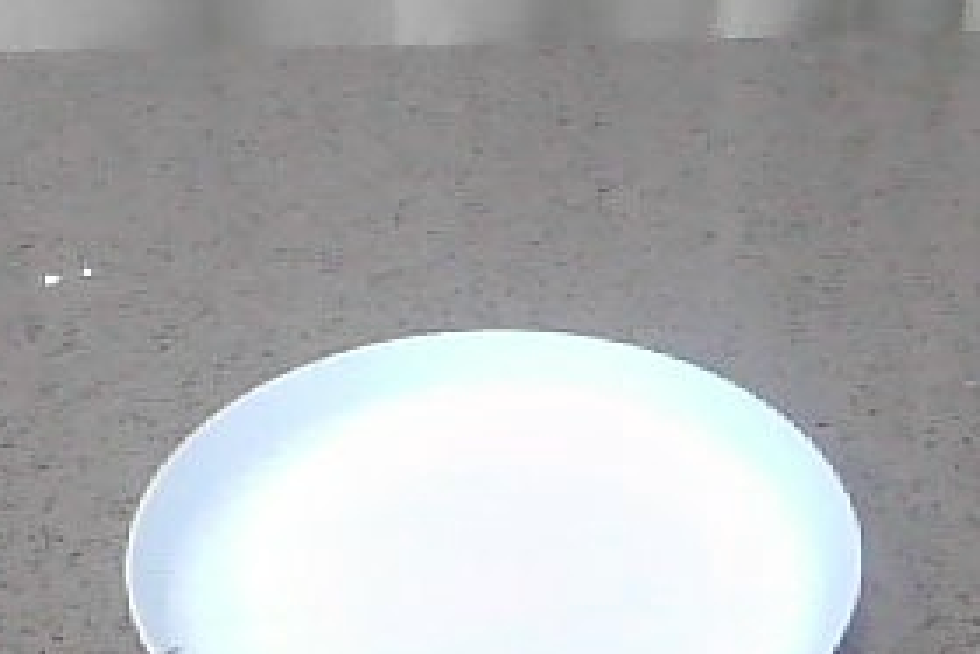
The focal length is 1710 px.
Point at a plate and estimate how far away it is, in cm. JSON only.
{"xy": [484, 575], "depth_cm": 45.0}
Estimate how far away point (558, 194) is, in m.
0.61
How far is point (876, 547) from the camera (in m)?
0.46
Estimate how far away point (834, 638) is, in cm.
40.1
